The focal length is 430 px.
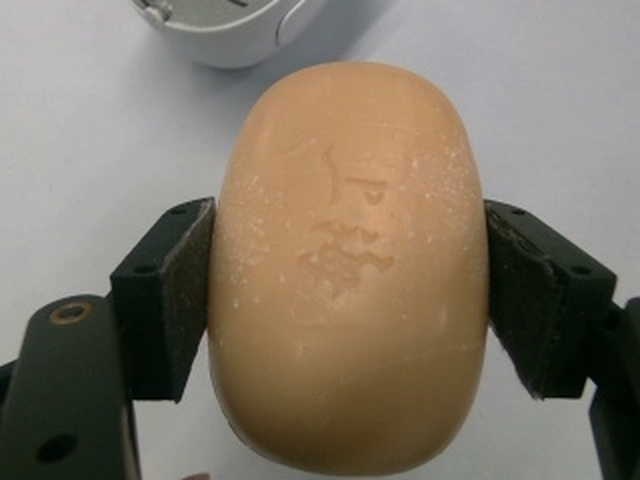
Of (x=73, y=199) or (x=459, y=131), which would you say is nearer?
(x=459, y=131)

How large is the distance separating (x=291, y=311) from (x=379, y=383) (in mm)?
20

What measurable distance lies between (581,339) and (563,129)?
0.558 ft

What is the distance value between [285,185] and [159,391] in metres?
0.05

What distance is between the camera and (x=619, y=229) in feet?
0.66

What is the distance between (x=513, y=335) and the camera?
0.292 ft

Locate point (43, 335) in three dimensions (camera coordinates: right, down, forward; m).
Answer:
(-0.043, 0.015, 0.066)

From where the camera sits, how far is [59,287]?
0.19 meters

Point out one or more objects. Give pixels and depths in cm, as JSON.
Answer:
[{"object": "peach soap bar", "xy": [351, 271], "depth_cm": 8.0}]

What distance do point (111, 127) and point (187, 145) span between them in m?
0.04

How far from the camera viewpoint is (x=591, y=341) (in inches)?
2.98

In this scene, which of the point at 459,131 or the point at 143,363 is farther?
the point at 459,131

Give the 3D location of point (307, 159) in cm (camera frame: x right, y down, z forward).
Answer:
(-0.3, -1.7, 9.0)

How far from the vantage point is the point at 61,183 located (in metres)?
0.21

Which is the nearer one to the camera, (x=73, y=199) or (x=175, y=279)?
(x=175, y=279)

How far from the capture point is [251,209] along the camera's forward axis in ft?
0.29

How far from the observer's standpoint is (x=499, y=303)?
3.73 inches

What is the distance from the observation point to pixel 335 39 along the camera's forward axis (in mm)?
226
